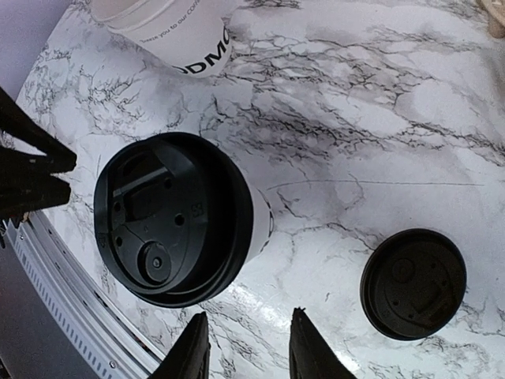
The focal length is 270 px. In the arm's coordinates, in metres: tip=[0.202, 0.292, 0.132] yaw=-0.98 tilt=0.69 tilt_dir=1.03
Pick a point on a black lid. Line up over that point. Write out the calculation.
Black lid: at (414, 274)
Where the gripper would land: (298, 274)
Error right in the picture ≈ 0.090 m
Error up in the picture ≈ -0.001 m
Picture right, in the arm's axes = (cos(yaw), sin(yaw)) = (cos(-0.98), sin(-0.98)) = (0.557, -0.830)
Picture up, in the arm's axes = (-sin(yaw), cos(yaw)) = (0.830, 0.557)
Move = error right × picture right + error up × picture up = 0.090 × (0.557, -0.830) + (-0.001) × (0.830, 0.557) = (0.049, -0.075) m
Goal = tip + move = (0.202, 0.292) + (0.049, -0.075) = (0.251, 0.217) m
Length of the move = √(0.049² + (-0.075)²) = 0.090 m
Already lined up (within 0.02 m)? 0.090 ≥ 0.02, so no
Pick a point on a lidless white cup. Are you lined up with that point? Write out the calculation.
Lidless white cup: at (185, 31)
Where the gripper would land: (298, 274)
Error right in the picture ≈ -0.065 m
Error up in the picture ≈ 0.187 m
Picture right, in the arm's axes = (cos(yaw), sin(yaw)) = (cos(-0.98), sin(-0.98)) = (0.557, -0.830)
Picture up, in the arm's axes = (-sin(yaw), cos(yaw)) = (0.830, 0.557)
Move = error right × picture right + error up × picture up = -0.065 × (0.557, -0.830) + 0.187 × (0.830, 0.557) = (0.119, 0.158) m
Goal = tip + move = (0.202, 0.292) + (0.119, 0.158) = (0.321, 0.450) m
Length of the move = √(0.119² + 0.158²) = 0.198 m
Lined up (within 0.02 m)? 0.198 ≥ 0.02, so no
